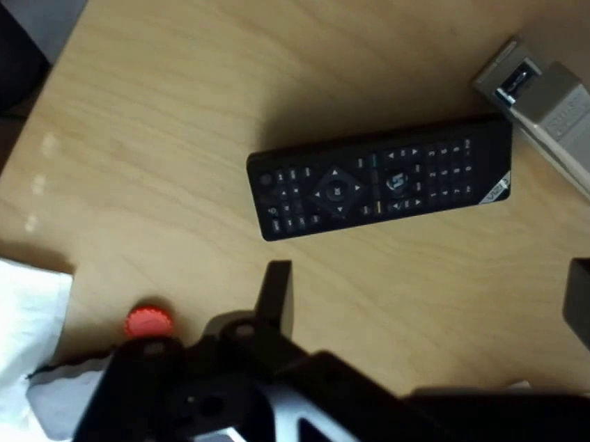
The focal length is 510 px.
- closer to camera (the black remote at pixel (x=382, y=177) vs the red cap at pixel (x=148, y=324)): The black remote
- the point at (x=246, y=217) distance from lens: 0.338 meters
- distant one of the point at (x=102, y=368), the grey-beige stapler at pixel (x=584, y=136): The point at (x=102, y=368)
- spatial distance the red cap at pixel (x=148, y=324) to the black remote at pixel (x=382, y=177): 0.194 meters
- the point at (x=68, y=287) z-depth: 0.353 meters
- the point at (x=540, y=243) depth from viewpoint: 0.361 meters
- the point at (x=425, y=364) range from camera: 0.409 meters
